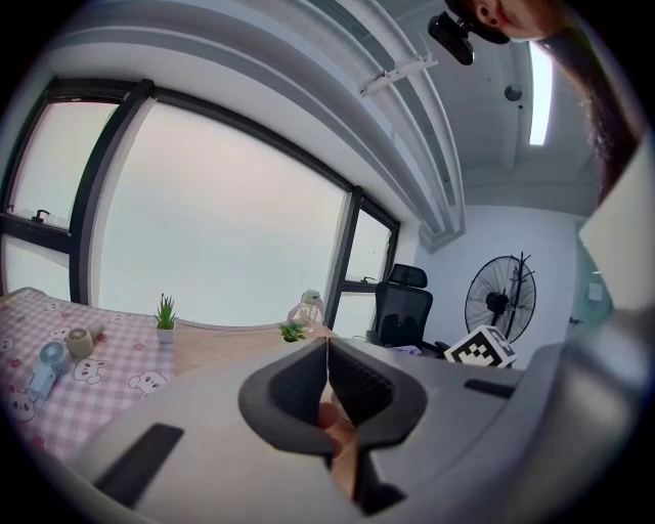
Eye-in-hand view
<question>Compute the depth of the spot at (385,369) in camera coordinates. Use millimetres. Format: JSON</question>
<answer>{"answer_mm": 64}</answer>
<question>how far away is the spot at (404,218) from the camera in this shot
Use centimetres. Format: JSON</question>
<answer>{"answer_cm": 172.2}</answer>
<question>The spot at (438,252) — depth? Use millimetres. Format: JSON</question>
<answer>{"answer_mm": 2324}</answer>
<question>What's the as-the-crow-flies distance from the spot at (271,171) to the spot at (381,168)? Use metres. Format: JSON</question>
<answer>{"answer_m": 0.814}</answer>
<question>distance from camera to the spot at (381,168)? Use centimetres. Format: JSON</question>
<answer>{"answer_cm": 106.0}</answer>
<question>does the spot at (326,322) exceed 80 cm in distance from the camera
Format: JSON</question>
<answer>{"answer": true}</answer>
